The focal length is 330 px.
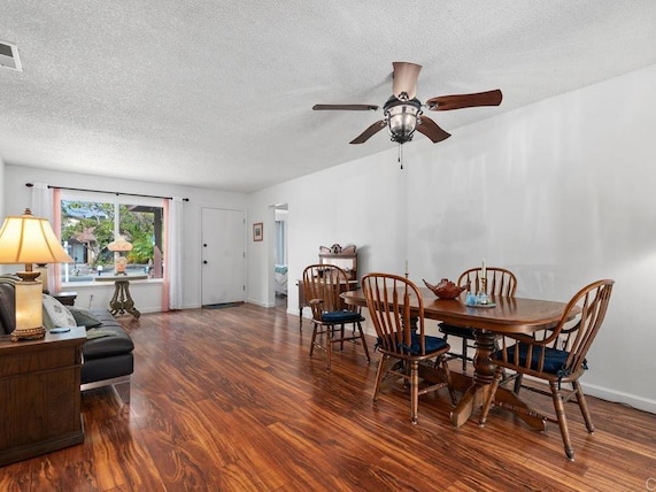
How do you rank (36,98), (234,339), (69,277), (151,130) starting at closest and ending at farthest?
(36,98), (151,130), (234,339), (69,277)

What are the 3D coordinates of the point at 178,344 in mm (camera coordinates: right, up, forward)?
(-1811, -1196, 4108)

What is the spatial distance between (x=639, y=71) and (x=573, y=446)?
2.62 metres

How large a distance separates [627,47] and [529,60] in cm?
58

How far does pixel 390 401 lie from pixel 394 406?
77 mm

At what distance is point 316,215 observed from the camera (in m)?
5.53

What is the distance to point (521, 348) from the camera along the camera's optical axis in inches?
83.9

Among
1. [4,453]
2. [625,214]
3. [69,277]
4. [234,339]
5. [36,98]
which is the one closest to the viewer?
[4,453]

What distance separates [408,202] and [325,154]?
1.33 m

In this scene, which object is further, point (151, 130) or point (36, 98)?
point (151, 130)

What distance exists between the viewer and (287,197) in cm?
623

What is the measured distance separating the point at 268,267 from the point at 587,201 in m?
5.37

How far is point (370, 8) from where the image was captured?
1.78m

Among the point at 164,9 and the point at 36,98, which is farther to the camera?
the point at 36,98

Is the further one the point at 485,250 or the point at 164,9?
the point at 485,250

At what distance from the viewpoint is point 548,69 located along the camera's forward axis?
2374mm

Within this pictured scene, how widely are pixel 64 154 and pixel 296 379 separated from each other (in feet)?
14.1

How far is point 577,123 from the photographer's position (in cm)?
267

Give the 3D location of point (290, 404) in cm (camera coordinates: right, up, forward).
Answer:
(-28, -117, 247)

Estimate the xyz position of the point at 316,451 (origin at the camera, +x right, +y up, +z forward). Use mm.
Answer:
(-62, -1163, 1889)

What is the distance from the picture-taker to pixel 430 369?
2679 millimetres

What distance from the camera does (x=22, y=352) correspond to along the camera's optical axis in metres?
1.84

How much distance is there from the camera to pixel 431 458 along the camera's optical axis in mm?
1801
